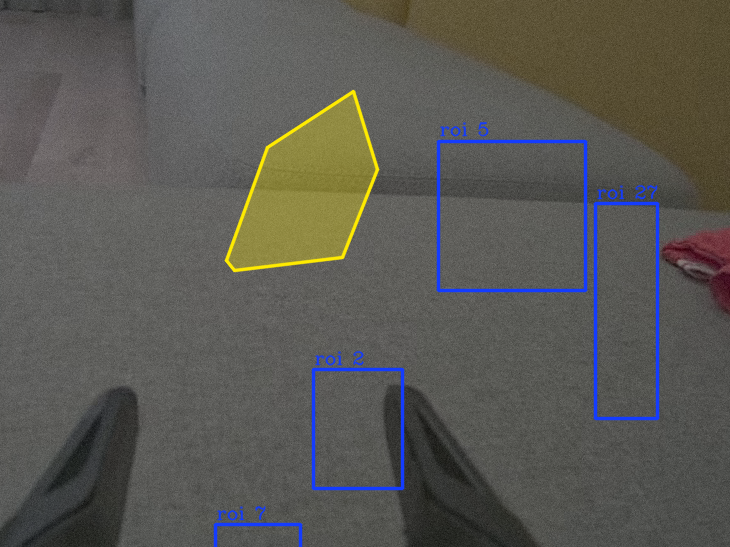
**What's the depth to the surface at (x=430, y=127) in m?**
0.656

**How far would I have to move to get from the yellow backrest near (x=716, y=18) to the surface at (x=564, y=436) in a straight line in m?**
0.761

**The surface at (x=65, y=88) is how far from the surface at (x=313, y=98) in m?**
1.587

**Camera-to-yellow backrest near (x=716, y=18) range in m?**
0.804

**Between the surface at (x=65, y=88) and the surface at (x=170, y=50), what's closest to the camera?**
surface at (x=170, y=50)

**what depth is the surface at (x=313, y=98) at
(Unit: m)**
0.669

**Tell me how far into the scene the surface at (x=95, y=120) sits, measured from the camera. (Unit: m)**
1.690

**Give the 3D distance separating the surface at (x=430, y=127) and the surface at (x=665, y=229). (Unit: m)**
0.294

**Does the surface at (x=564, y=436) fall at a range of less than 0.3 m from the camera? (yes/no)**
Yes.

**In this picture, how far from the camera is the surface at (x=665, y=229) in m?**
0.415

